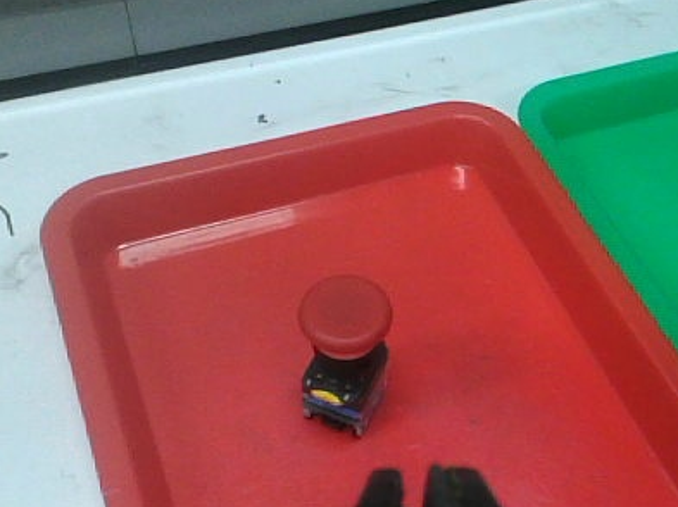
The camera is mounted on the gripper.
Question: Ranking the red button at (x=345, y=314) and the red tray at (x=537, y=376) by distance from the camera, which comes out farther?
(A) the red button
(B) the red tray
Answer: (B)

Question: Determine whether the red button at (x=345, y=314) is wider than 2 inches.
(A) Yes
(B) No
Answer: (B)

